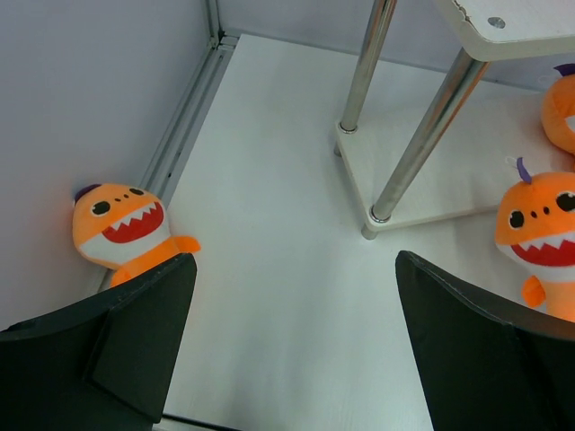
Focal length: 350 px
Prompt: When the gripper slides sideways to push the toy, which side of the gripper trails, right or left, from the camera's view?
Response: Right.

Prompt: Suppose a robot must pull the toy, not push it, so it lines up with the image centre. Which side of the toy should the gripper hold, left or right?
Response: Right.

